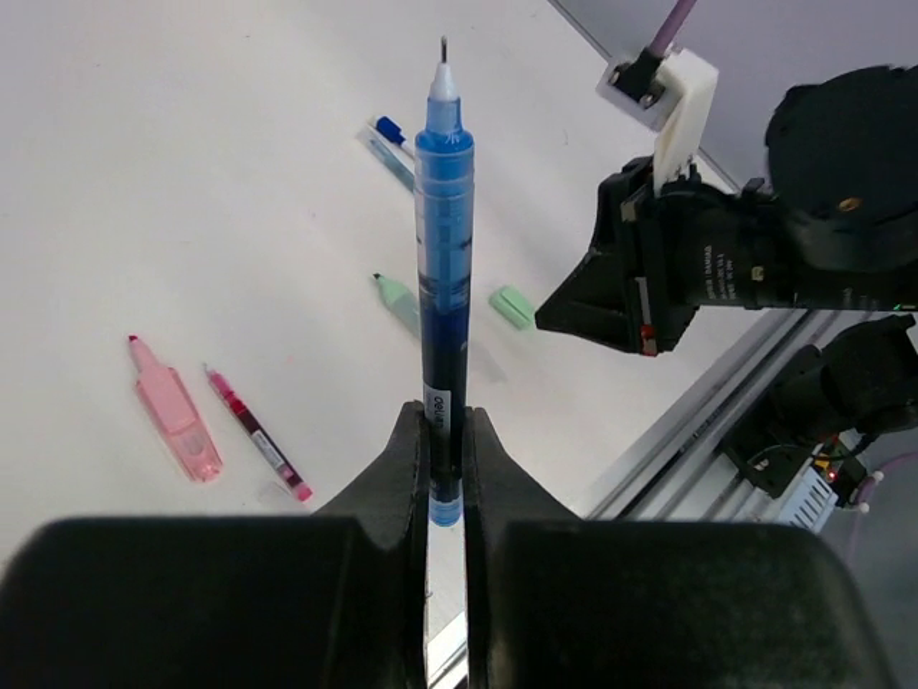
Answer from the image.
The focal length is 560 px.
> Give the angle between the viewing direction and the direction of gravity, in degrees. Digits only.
33
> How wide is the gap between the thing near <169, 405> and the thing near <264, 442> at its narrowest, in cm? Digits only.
1.8
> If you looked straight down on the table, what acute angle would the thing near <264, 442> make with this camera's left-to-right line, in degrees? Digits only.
47
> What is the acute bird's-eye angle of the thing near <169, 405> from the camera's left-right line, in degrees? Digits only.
54
